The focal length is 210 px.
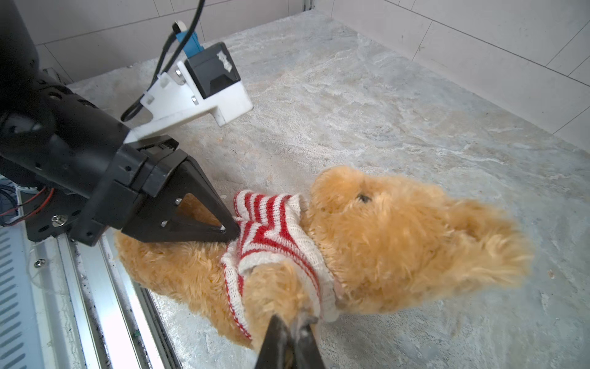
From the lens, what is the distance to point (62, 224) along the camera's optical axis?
0.865 feet

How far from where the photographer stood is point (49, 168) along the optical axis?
0.424 ft

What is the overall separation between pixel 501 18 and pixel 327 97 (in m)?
0.365

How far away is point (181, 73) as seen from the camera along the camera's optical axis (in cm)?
14.2

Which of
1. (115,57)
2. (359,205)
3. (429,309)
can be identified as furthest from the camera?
(115,57)

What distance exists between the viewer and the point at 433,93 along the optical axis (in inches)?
18.18

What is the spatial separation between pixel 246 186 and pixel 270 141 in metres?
0.097

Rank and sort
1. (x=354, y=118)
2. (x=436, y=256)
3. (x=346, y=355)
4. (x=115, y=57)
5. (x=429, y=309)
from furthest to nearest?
(x=115, y=57), (x=354, y=118), (x=429, y=309), (x=346, y=355), (x=436, y=256)

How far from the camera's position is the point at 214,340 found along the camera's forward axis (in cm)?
21.9

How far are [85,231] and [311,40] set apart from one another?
0.640 metres

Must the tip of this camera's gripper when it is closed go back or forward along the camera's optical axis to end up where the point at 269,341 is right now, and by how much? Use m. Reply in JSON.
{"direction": "back", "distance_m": 0.024}

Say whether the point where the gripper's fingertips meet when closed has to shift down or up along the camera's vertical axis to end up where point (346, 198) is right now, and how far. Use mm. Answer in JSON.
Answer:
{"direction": "up", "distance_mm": 50}

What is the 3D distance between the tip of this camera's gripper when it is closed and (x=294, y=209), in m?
0.090

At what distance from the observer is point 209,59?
0.471 feet

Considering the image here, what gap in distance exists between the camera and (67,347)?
20.8 centimetres

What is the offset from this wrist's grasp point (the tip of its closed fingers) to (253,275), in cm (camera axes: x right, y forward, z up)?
(-1.7, 2.4, 1.0)

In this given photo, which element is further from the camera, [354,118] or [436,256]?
[354,118]

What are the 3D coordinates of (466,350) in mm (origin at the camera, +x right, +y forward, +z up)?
(197, 223, -152)

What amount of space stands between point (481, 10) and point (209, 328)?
0.720 m

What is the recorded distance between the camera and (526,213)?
1.027ft

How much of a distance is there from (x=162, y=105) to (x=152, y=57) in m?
0.545

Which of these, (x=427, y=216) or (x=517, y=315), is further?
(x=517, y=315)

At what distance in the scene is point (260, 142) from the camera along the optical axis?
36.6 cm

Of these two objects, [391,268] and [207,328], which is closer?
[391,268]

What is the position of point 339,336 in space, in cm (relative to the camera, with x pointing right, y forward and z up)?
(6.0, 22.5, -13.9)

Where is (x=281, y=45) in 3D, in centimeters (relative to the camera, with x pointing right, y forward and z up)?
(-0.9, 54.6, 37.8)

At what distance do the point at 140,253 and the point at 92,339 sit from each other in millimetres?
127
